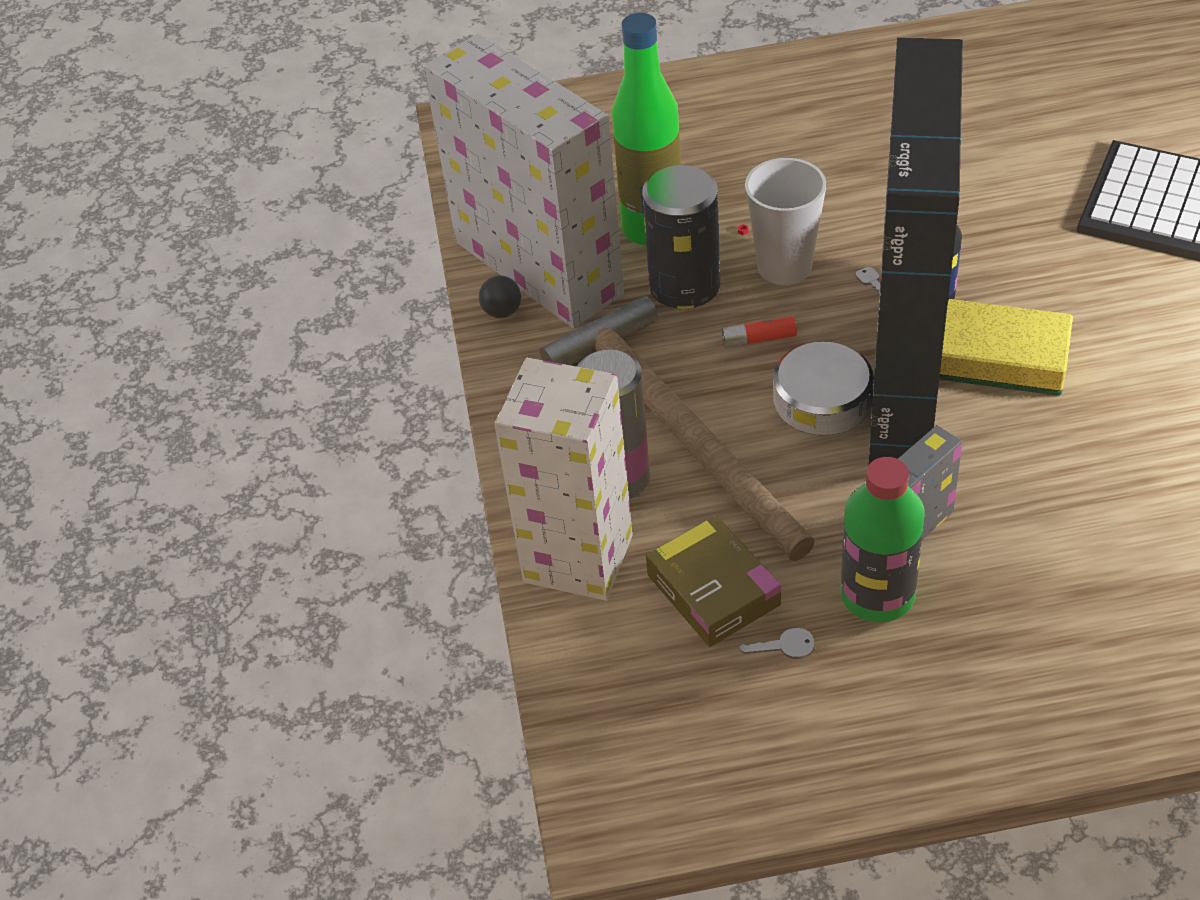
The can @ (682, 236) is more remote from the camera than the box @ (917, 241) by 0.26 m.
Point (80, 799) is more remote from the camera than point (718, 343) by 0.54 m.
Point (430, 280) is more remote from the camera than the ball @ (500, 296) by 1.09 m.
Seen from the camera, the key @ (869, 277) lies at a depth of 1.56 m.
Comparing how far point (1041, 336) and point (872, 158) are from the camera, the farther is point (872, 158).
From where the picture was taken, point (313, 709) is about 2.12 m away.
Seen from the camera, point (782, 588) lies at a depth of 1.34 m.
